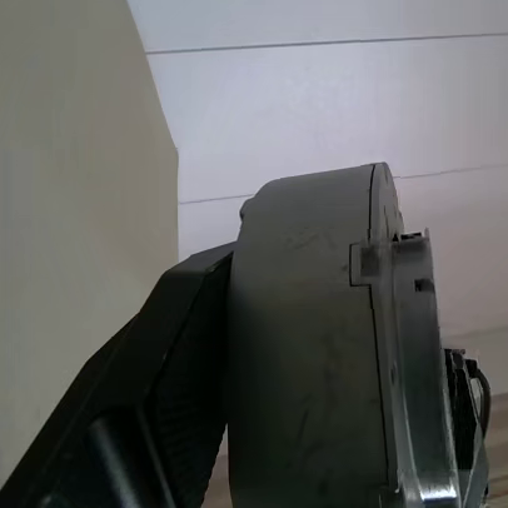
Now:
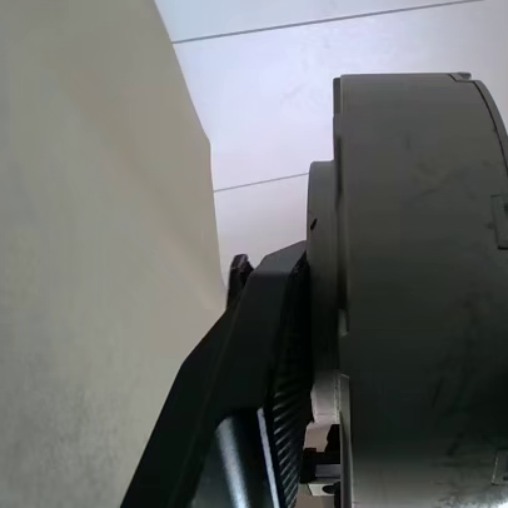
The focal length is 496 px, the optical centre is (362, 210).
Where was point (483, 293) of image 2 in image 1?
on the gripper
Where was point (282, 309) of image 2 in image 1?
on the gripper
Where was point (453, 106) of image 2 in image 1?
moved
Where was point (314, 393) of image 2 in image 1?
on the gripper
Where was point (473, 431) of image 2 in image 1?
on the gripper
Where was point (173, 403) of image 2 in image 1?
on the gripper
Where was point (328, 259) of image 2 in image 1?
on the gripper
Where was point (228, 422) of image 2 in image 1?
on the gripper
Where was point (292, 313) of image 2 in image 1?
on the gripper
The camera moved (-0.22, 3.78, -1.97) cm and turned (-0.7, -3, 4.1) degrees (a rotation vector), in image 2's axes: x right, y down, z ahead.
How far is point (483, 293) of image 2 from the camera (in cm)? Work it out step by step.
Match in image 1: it moves with the camera, so can't triangulate
Estimated depth ≈ 7.8 cm
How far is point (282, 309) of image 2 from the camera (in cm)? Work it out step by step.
Match in image 1: it moves with the camera, so can't triangulate
Estimated depth ≈ 7.3 cm
